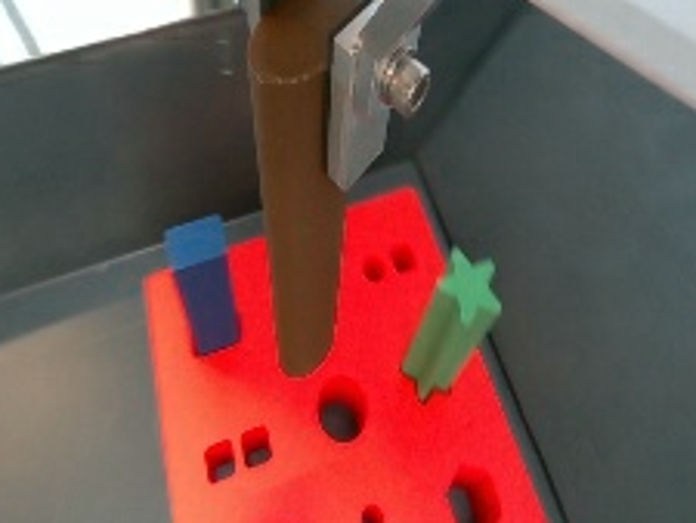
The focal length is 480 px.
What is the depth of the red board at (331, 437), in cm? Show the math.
Actual size: about 22.6 cm
Edge pixels: (172, 491), (489, 385)
Size in the image = sqrt((489 - 172)^2 + (491 - 385)^2) = 334 px
Distance from the camera = focal length * actual size / size in the image = 480 * 22.6 / 334 = 32.5 cm
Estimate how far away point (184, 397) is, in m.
0.338
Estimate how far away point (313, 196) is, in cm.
15.3
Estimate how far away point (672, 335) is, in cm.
32.0
